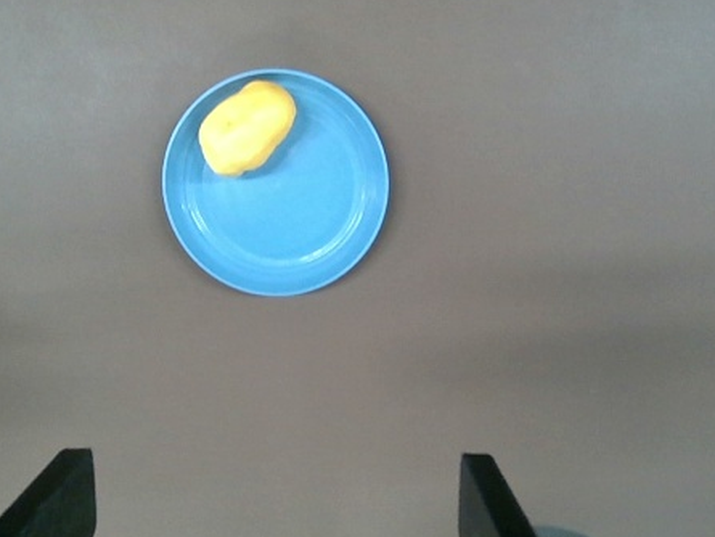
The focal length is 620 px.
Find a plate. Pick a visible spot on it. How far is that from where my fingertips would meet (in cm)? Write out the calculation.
Where the fingertips would meet: at (282, 465), depth ≈ 16.4 cm
Plate: at (281, 229), depth ≈ 56.8 cm
Ahead = object depth - fingertip depth = 56.8 - 16.4 = 40.4 cm
Right of the fingertips ≈ -2.7 cm
Down from the fingertips ≈ -6.9 cm
Distance = √(ahead² + right² + down²) = √(40.4² + (-2.7)² + (-6.9)²) = 41.1 cm
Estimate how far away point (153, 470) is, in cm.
61.0
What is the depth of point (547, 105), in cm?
55.4
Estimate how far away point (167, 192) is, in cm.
55.5
